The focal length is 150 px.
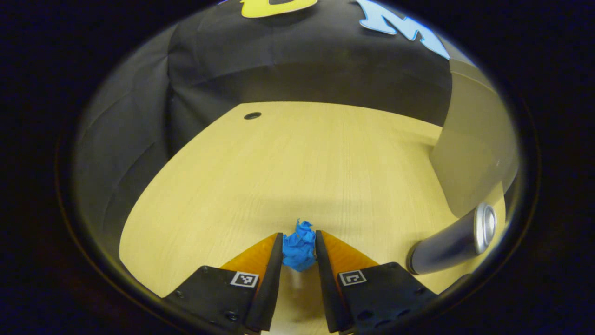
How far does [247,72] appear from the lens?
0.374m

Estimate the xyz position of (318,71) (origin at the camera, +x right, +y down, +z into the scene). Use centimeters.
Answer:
(6.0, -33.3, 34.4)

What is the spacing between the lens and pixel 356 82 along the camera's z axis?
342 millimetres

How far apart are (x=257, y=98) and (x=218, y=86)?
0.600ft

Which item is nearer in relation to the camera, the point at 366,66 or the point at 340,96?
the point at 366,66

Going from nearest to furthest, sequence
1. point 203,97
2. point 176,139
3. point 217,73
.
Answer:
point 217,73 → point 203,97 → point 176,139

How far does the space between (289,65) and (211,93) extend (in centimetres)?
34.1

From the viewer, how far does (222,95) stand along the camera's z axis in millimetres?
454

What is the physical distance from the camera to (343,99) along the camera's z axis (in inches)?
15.75

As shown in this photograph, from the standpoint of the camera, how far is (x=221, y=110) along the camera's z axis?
507 millimetres

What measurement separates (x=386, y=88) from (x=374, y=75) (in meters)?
0.059

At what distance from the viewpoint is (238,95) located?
1.478 ft

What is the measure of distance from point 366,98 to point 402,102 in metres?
0.126

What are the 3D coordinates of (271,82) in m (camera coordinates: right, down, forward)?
(-0.086, -0.326, 0.396)

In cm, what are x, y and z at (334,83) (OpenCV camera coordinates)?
(11.0, -29.8, 36.3)

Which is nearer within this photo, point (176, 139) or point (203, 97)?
point (203, 97)

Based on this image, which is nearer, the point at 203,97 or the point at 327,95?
the point at 327,95

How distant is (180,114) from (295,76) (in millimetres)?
618

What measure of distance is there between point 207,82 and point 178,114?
0.297 meters

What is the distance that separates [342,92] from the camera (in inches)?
15.07

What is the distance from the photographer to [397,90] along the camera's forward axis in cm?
31.9

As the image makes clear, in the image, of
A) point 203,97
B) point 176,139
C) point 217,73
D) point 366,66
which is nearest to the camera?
point 366,66

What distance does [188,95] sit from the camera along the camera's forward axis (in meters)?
0.457
